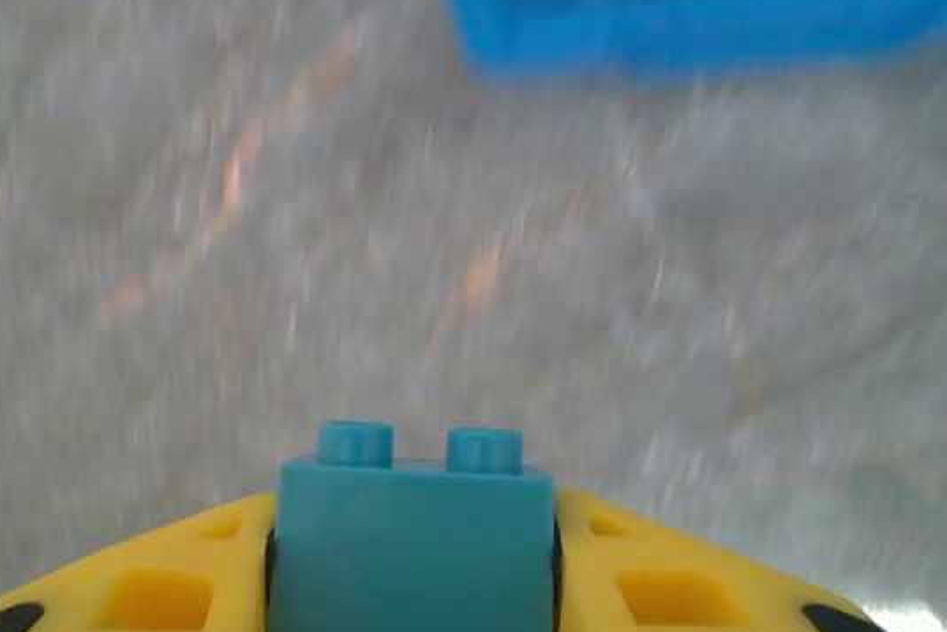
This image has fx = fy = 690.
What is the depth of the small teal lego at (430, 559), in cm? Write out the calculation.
True size ≈ 3.0 cm
Opposite edges: (274, 559), (552, 559)
Size in pixels = 552 - 274 = 278 px
Distance = focal length * true size / size in pixels = 690 * 3.0 / 278 = 7.4 cm
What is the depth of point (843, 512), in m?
0.217
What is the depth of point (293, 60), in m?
0.274
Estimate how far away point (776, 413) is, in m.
0.222
